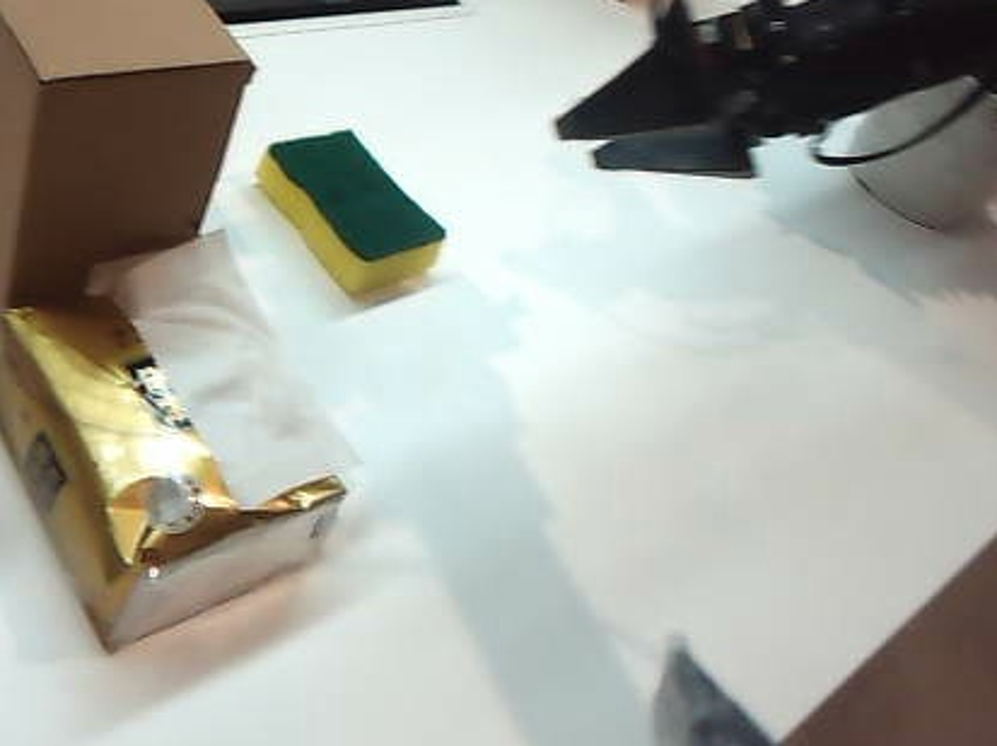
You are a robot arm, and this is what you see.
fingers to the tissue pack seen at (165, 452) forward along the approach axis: 27.0 centimetres.
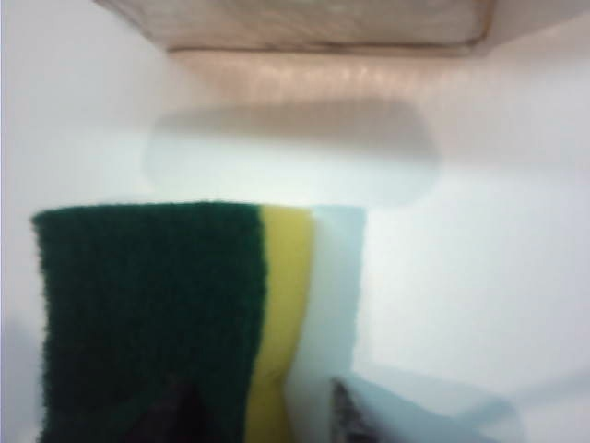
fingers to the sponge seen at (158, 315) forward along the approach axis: 0.8 centimetres.
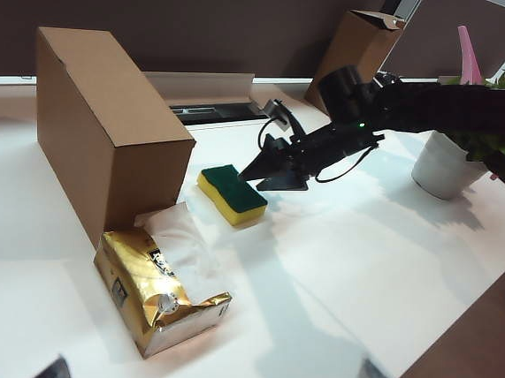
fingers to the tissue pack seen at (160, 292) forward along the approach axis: 25.8 centimetres.
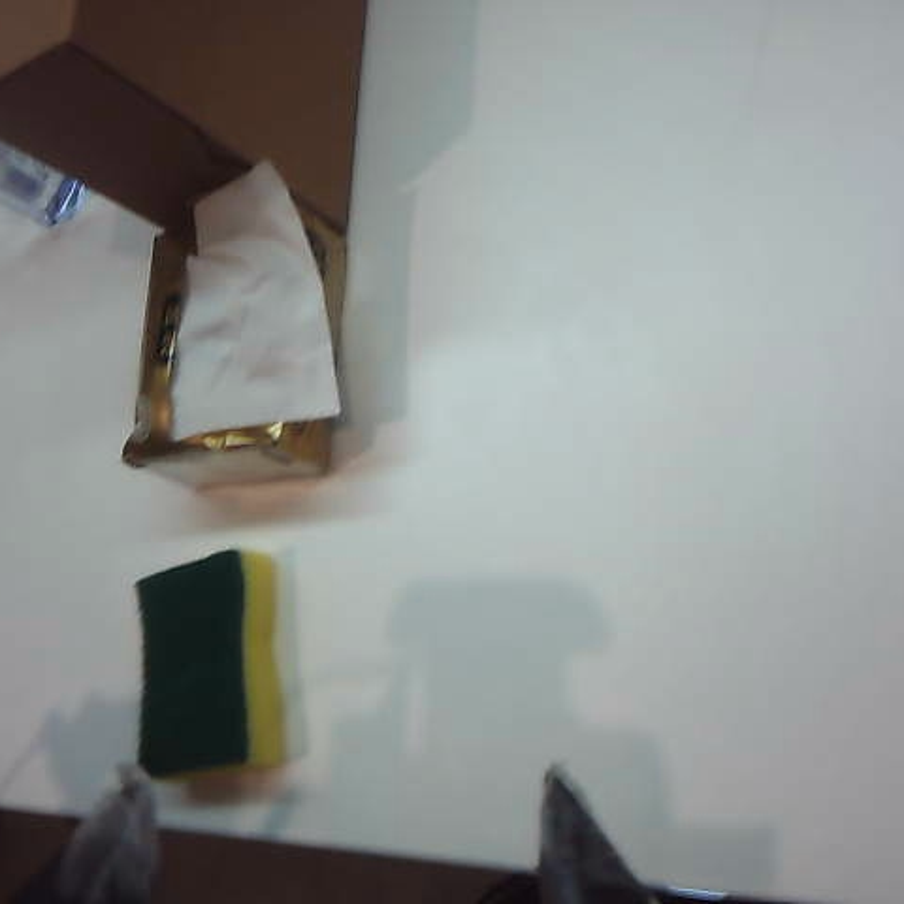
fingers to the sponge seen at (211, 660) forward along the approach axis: 23.4 centimetres.
